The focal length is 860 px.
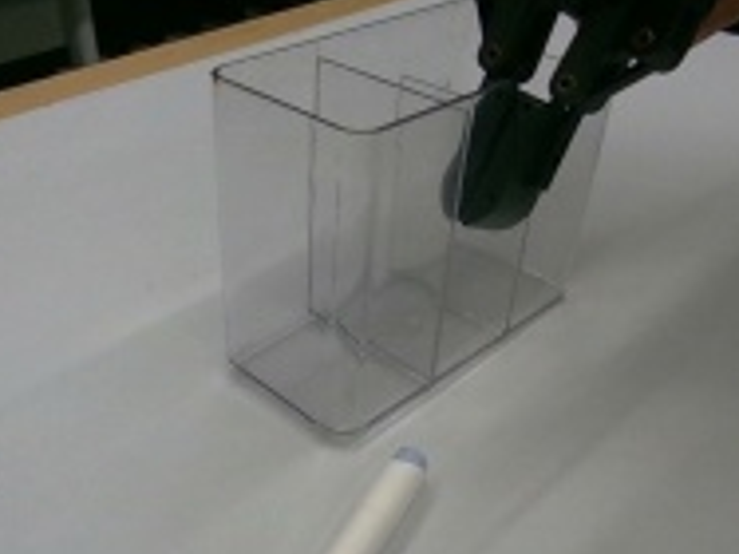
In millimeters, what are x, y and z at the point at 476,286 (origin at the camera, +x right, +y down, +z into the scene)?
(35, 4, 289)

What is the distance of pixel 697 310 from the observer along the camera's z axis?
1.121ft

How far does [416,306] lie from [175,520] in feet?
0.318

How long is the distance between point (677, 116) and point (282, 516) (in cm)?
37.2

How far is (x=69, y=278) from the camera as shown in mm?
352

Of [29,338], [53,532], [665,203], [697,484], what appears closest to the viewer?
[53,532]

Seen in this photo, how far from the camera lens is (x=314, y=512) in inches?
9.68

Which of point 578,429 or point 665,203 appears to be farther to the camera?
point 665,203

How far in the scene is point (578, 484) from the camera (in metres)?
0.259

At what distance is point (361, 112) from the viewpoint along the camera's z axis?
28.8 cm

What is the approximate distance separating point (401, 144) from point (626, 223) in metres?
0.204

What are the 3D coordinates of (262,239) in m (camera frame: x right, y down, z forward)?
(-0.032, -0.011, 0.254)

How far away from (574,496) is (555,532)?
1.6 centimetres

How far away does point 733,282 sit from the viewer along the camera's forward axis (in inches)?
14.14

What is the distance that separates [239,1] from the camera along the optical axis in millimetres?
2925

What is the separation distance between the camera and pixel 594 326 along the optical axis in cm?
33.0

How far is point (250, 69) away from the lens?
0.260 meters

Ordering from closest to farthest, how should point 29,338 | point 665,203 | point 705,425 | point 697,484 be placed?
point 697,484, point 705,425, point 29,338, point 665,203

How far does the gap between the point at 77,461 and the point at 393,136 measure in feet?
0.459

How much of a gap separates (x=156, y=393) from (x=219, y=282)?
0.074 meters

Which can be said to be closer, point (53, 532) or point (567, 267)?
point (53, 532)

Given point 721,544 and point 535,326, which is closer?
point 721,544

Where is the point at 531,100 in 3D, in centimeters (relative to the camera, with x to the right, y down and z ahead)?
(4.6, -5.1, 25.8)
